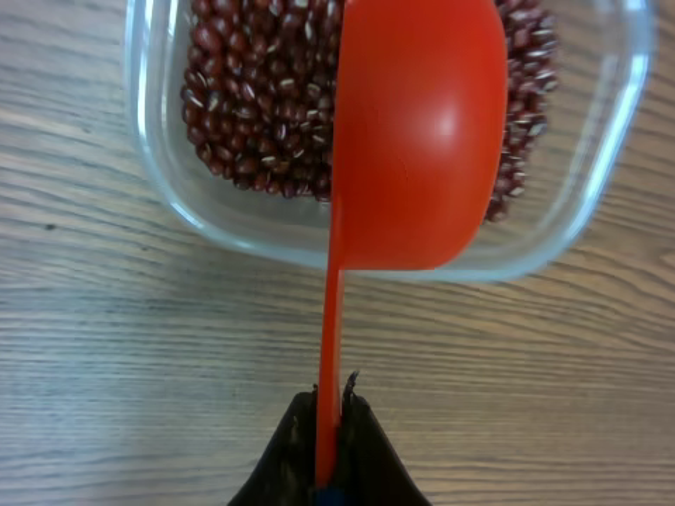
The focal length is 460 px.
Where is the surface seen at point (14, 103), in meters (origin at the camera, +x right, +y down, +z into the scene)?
(-0.124, -0.058, 0.174)

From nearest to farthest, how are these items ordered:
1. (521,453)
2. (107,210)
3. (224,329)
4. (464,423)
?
(107,210) → (224,329) → (464,423) → (521,453)

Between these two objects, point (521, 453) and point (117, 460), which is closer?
point (117, 460)

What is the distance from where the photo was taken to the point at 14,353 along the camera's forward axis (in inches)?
8.17

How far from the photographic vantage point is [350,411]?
8.2 cm

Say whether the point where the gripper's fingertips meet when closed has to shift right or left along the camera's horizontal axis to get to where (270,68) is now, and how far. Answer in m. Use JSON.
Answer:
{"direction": "left", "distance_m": 0.023}

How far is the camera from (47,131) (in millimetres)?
180

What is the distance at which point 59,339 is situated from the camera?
21.0 centimetres

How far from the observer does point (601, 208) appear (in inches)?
10.06

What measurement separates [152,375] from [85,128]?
12.0 cm

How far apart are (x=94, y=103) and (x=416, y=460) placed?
26.5cm

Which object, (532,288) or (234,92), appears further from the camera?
(532,288)

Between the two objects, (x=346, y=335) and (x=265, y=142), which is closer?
(x=265, y=142)

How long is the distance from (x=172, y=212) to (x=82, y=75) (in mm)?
63

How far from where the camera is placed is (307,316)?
236mm

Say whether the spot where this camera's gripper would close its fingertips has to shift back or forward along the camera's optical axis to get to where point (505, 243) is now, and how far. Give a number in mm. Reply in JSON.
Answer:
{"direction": "forward", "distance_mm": 79}

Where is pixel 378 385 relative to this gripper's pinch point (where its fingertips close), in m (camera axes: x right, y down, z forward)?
(0.023, 0.042, 0.167)

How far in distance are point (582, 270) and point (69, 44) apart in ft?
0.92

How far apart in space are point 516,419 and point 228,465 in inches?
7.24

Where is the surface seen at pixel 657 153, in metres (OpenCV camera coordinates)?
(0.180, -0.056, 0.252)

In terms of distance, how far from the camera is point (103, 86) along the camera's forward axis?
0.588 ft

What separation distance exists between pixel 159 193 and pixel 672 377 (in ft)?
1.18

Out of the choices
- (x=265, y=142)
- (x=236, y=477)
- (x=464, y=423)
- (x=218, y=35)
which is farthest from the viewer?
(x=464, y=423)

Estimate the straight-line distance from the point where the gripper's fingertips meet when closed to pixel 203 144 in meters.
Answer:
0.10

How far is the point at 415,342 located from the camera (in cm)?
25.7

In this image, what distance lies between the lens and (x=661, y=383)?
0.32 metres

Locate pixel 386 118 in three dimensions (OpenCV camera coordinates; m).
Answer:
(0.010, -0.028, 0.095)
